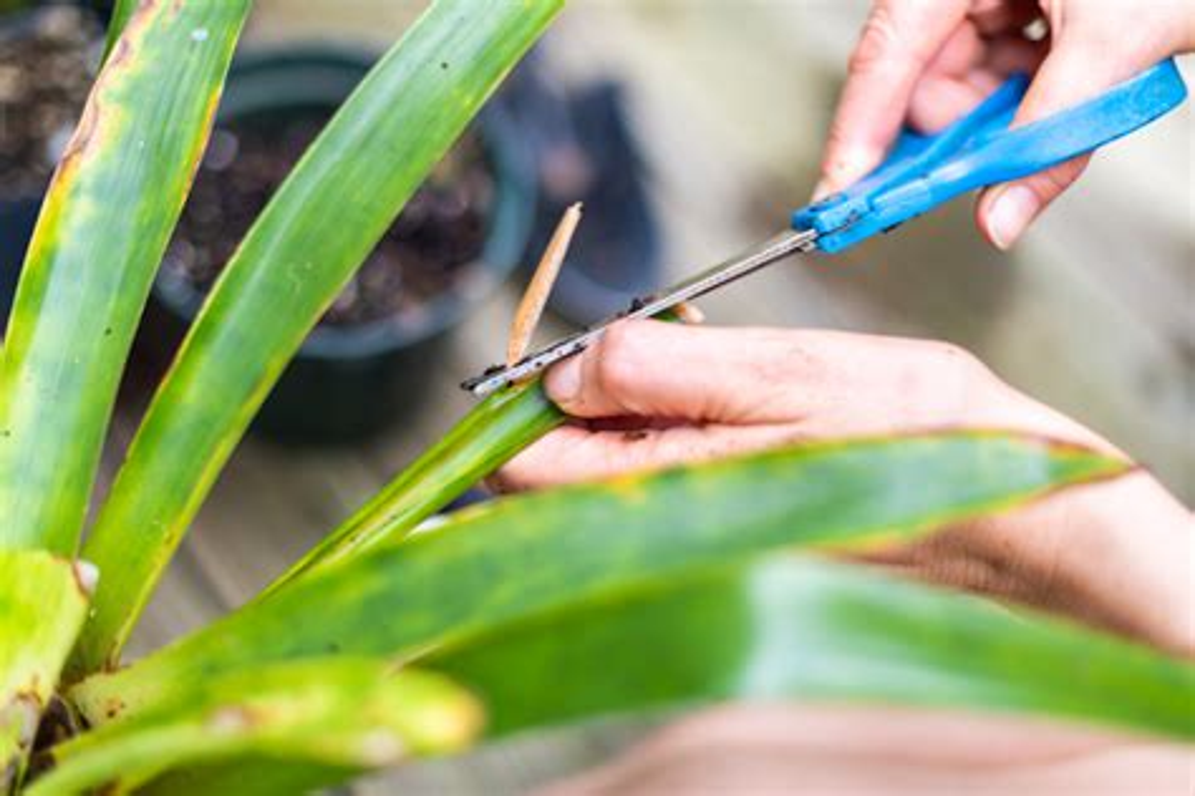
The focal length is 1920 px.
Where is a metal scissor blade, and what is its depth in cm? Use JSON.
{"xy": [649, 308], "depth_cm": 47.7}
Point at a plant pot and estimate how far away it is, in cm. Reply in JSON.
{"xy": [371, 346], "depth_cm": 65.0}
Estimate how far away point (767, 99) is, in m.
0.850
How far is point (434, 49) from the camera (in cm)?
45.4
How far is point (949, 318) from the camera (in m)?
0.818
